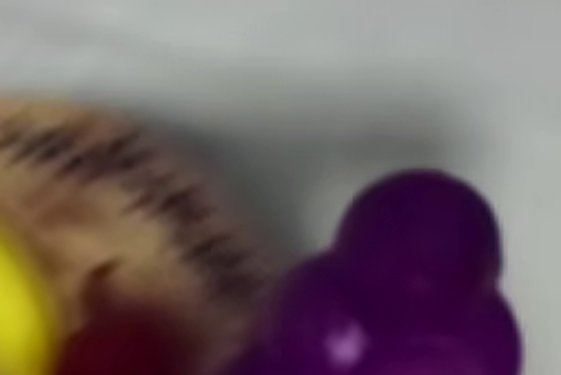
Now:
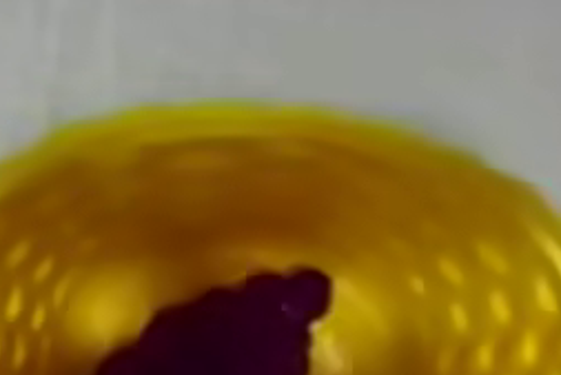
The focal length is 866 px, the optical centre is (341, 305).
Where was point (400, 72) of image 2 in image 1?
out of view
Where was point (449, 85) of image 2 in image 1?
out of view
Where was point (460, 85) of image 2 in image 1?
out of view
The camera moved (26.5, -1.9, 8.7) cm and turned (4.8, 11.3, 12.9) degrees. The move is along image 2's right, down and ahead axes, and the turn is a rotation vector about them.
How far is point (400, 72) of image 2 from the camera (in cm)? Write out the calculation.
Same point in image 1: out of view, so can't triangulate
Estimated depth ≈ 31.8 cm
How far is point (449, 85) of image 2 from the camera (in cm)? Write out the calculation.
Same point in image 1: out of view, so can't triangulate
Estimated depth ≈ 32.2 cm
